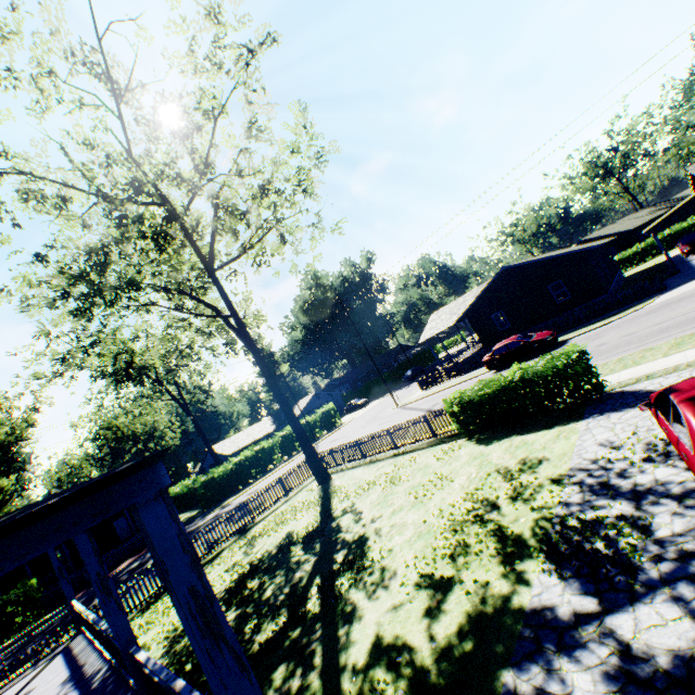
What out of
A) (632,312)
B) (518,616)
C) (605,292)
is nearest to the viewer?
(518,616)

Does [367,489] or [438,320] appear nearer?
[367,489]

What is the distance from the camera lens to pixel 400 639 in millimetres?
5938

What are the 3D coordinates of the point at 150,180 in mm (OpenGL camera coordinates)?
(-8060, 6817, -14211)

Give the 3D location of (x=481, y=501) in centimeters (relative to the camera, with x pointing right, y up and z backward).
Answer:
(340, -389, -880)

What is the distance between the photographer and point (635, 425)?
855 centimetres

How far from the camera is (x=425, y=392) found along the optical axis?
3278 cm

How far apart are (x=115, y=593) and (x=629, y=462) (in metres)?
10.1

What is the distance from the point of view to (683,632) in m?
3.91

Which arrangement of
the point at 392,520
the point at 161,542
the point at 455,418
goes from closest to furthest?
the point at 161,542
the point at 392,520
the point at 455,418

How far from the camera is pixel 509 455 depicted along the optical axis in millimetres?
10586

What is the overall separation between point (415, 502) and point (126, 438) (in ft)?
192

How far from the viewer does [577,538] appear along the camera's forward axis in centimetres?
605

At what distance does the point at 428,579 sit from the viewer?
23.1 ft

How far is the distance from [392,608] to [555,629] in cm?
310

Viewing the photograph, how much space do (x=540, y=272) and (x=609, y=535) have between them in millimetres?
26430

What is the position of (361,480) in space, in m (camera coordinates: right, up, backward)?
(0.63, -6.22, -16.25)

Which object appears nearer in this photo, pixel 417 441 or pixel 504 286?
pixel 417 441

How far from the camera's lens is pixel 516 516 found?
7.54m

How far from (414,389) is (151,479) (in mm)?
39311

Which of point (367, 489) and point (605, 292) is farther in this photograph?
point (605, 292)

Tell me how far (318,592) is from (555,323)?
81.3 ft

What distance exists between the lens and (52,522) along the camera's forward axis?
7.62ft
